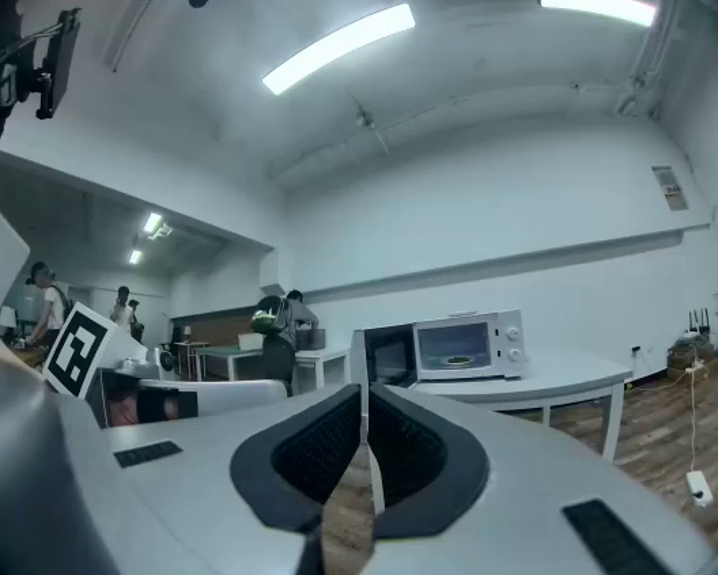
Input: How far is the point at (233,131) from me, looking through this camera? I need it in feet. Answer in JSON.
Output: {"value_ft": 6}
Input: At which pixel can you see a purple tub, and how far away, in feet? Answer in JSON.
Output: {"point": null, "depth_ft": null}
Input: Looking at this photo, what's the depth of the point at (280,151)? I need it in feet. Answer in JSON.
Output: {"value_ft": 7}
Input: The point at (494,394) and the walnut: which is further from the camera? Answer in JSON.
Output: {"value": null}
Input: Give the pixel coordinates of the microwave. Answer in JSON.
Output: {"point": [461, 345]}
